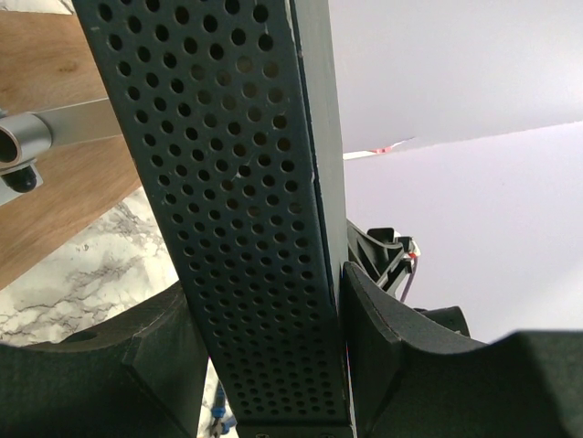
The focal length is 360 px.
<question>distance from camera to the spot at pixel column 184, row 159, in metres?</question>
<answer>About 0.086m</answer>
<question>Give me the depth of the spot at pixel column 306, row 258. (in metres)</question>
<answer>About 0.096m</answer>
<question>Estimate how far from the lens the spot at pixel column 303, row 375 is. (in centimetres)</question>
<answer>About 11.7cm</answer>
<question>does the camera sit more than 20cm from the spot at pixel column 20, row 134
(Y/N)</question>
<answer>Y</answer>
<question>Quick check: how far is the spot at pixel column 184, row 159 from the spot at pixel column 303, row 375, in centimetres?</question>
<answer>About 7.9cm</answer>
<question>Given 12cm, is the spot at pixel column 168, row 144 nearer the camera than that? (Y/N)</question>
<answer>Y</answer>
